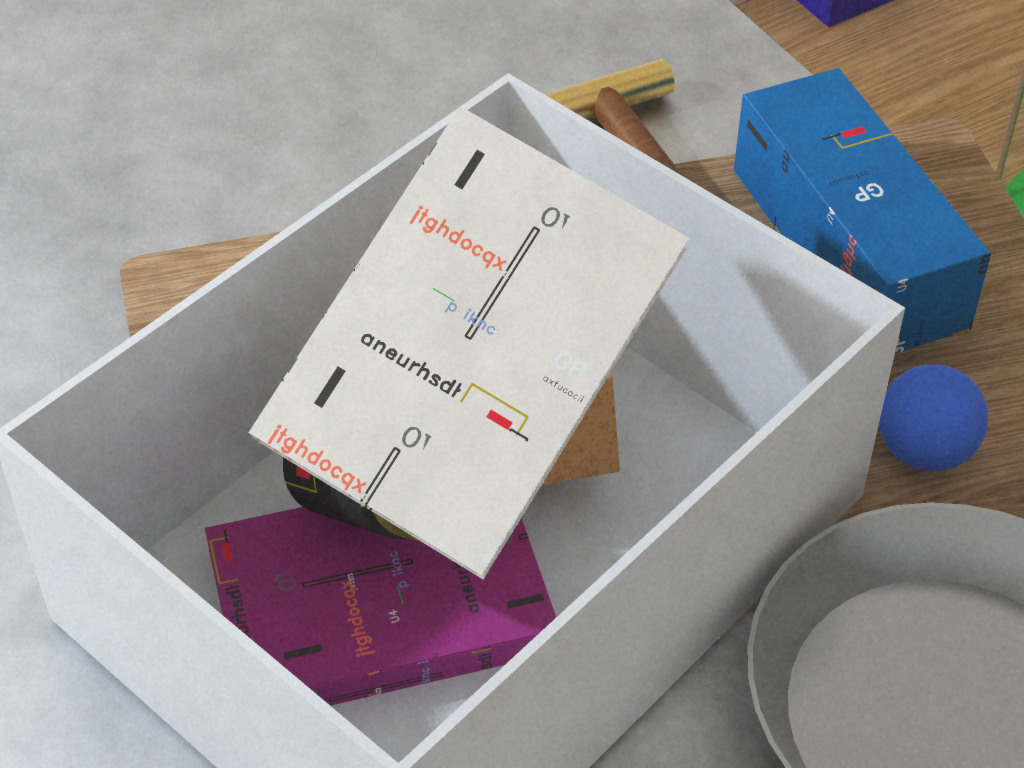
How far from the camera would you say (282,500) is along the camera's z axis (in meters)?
1.18

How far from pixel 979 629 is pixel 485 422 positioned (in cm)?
33.0

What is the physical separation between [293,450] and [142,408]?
0.364 ft

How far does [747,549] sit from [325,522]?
10.00 inches

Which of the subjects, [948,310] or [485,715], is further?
[948,310]

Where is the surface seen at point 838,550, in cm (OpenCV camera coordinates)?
(19.2, 9.8, 111.8)

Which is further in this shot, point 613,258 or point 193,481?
point 193,481

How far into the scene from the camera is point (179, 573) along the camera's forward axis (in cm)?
114.0

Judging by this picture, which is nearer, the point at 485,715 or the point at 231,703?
the point at 485,715

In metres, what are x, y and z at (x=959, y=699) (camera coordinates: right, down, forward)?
(0.256, 0.180, 1.085)

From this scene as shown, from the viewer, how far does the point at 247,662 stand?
916mm

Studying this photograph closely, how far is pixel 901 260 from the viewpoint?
1218 mm

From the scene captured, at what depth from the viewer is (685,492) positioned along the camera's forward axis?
1.18m

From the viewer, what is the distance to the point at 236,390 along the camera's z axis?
1135 mm

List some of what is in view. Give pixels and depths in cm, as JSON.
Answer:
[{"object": "box", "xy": [860, 201], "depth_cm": 125.4}, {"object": "ball", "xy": [933, 417], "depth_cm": 114.9}]

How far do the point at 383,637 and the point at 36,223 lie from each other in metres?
0.46

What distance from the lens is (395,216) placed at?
1.04 meters

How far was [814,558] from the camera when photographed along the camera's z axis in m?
1.11
